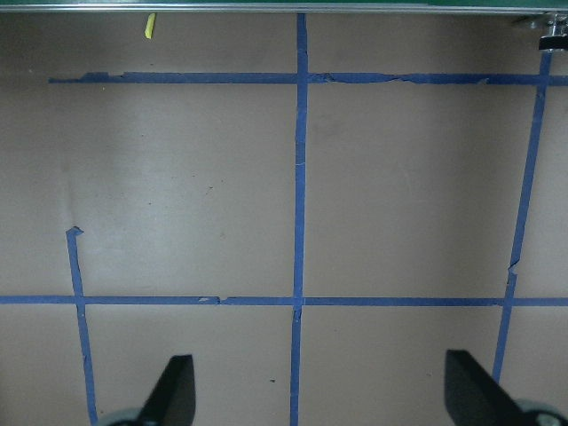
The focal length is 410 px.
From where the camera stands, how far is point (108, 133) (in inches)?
16.47

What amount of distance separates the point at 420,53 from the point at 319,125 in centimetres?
11.9

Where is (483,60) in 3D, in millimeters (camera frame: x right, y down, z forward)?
(192, -149, 402)

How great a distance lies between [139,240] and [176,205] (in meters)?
0.057

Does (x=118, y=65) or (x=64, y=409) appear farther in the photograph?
(x=64, y=409)

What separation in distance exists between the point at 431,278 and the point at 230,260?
0.226 m

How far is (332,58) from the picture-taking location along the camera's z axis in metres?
0.401

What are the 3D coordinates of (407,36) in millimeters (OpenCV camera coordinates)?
(116, -170, 396)

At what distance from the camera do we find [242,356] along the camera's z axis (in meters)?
0.485

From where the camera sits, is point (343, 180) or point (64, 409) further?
point (64, 409)

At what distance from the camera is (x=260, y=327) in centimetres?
47.6

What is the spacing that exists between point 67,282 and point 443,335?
0.434 m

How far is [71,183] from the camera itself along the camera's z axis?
0.431m

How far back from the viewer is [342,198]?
0.437 meters

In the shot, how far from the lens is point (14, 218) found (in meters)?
0.441

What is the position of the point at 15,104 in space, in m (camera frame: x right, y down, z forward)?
(-0.273, -0.109, 0.410)

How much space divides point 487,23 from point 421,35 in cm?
6.4

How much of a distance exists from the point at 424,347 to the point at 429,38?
13.38 inches

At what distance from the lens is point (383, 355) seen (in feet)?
1.594

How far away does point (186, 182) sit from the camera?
0.432 meters
